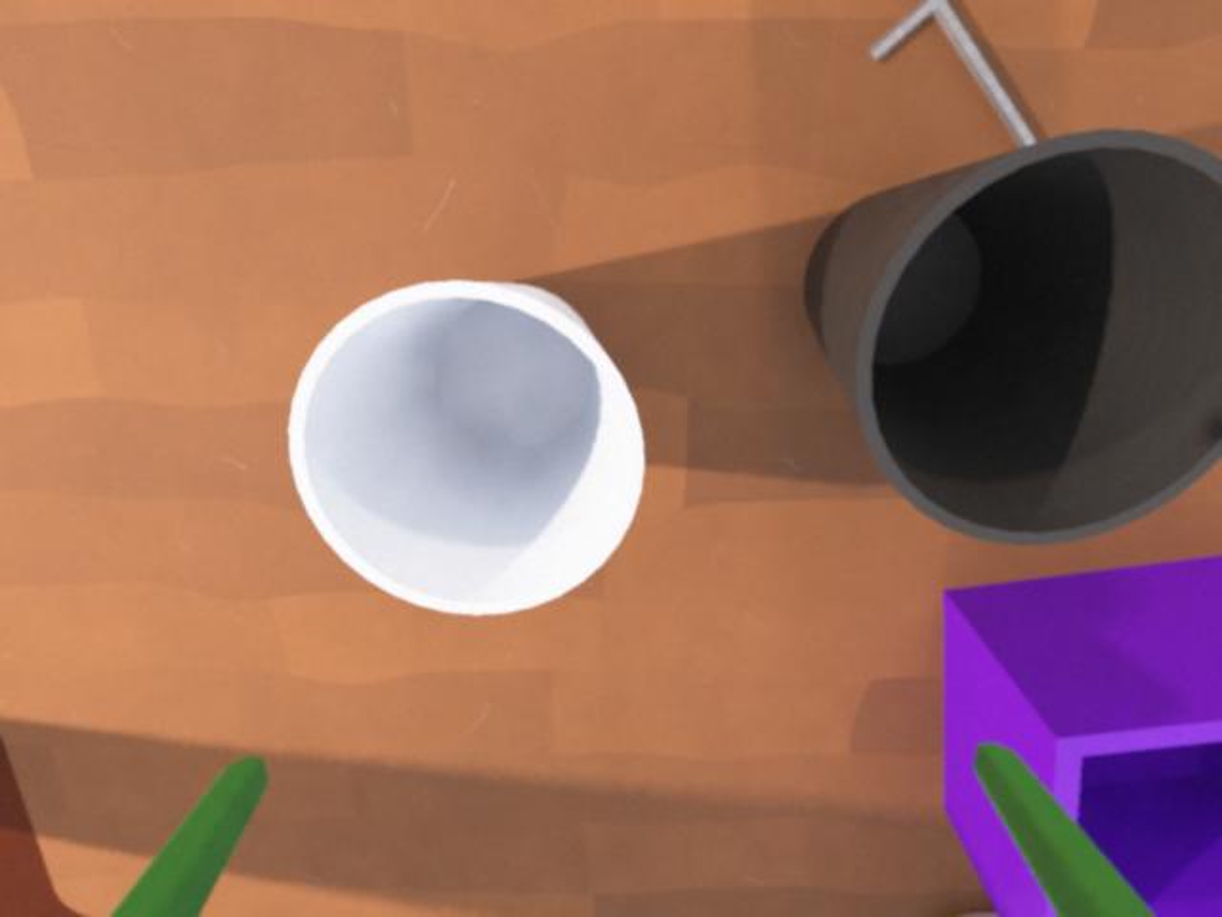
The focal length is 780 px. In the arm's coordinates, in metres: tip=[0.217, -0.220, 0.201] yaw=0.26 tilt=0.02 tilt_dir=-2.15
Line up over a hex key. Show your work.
Hex key: pixel (965, 52)
Spot straight below the gripper: (620, 422)
Offset right in the picture ≈ 0.099 m
Offset up in the picture ≈ 0.087 m
Picture right, in the arm's axes = (cos(yaw), sin(yaw)) = (cos(0.26), sin(0.26)) = (0.966, 0.257)
Picture up, in the arm's axes = (-sin(yaw), cos(yaw)) = (-0.257, 0.966)
Move = offset right × picture right + offset up × picture up = 0.099 × (0.966, 0.257) + 0.087 × (-0.257, 0.966) = (0.073, 0.109) m
Target = tip + move = (0.217, -0.220) + (0.073, 0.109) = (0.290, -0.111) m
Distance to move = √(0.073² + 0.109²) = 0.131 m
Lined up already (within 0.02 m)? 0.131 ≥ 0.02, so no
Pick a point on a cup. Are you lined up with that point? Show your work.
Cup: pixel (466, 446)
Spot straight below the gripper: (620, 422)
Offset right in the picture ≈ -0.050 m
Offset up in the picture ≈ -0.026 m
Picture right, in the arm's axes = (cos(yaw), sin(yaw)) = (cos(0.26), sin(0.26)) = (0.966, 0.257)
Picture up, in the arm's axes = (-sin(yaw), cos(yaw)) = (-0.257, 0.966)
Move = offset right × picture right + offset up × picture up = -0.050 × (0.966, 0.257) + (-0.026) × (-0.257, 0.966) = (-0.042, -0.038) m
Target = tip + move = (0.217, -0.220) + (-0.042, -0.038) = (0.175, -0.258) m
Distance to move = √((-0.042)² + (-0.038)²) = 0.057 m
Lined up (within 0.02 m)? 0.057 ≥ 0.02, so no
